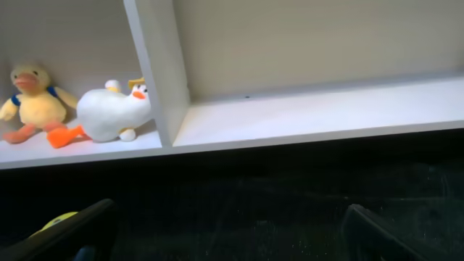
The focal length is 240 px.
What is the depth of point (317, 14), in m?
0.416
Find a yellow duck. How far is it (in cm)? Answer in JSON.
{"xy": [42, 111], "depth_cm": 39.7}
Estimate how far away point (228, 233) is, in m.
0.291
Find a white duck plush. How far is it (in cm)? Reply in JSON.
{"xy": [113, 113], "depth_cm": 32.5}
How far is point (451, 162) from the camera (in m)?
0.356
